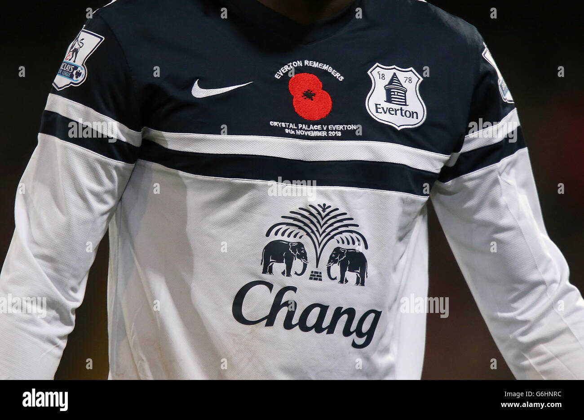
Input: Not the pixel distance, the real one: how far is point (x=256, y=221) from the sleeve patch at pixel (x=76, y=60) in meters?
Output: 0.29
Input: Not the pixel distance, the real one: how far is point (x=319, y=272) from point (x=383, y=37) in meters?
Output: 0.33
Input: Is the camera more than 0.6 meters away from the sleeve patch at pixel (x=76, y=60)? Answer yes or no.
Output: yes
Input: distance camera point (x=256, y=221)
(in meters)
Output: 1.24
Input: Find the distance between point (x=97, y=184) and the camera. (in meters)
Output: 1.21
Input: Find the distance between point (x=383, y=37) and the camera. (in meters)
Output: 1.34
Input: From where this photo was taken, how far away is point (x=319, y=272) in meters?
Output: 1.26
